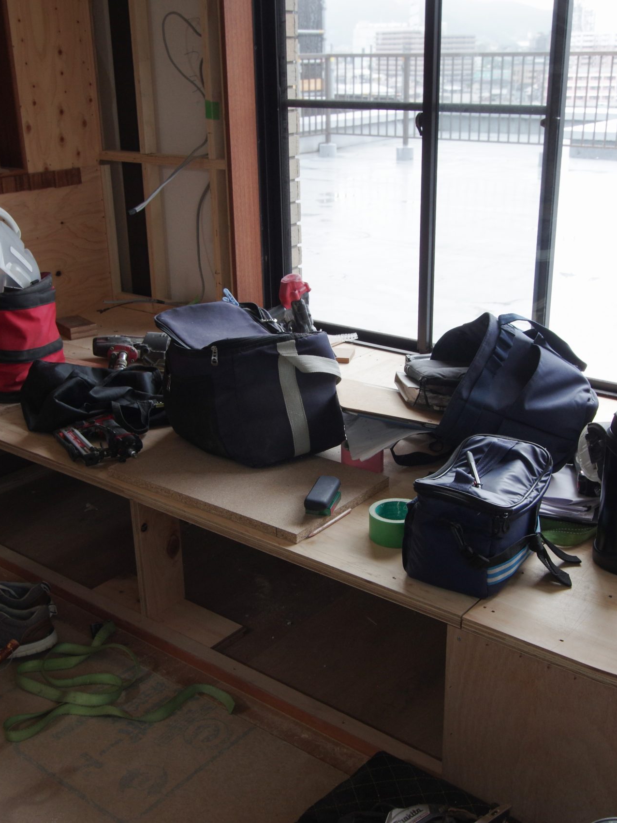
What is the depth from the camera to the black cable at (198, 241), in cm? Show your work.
Edge pixels: (206, 183), (201, 301)
True size parallel to the image plane ≈ 37.9 cm
Apparent size = √((206 − 201)² + (301 − 183)²) = 118 px
Focal length ≈ 930 px
Depth = focal length × true size / apparent size = 930 × 37.9 / 118 = 298.7 cm
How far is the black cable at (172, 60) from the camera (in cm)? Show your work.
Edge pixels: (168, 11), (203, 96)
True size parallel to the image plane ≈ 27.5 cm
Apparent size = √((203 − 168)² + (96 − 11)²) = 92 px
Depth = focal length × true size / apparent size = 930 × 27.5 / 92 = 278.0 cm
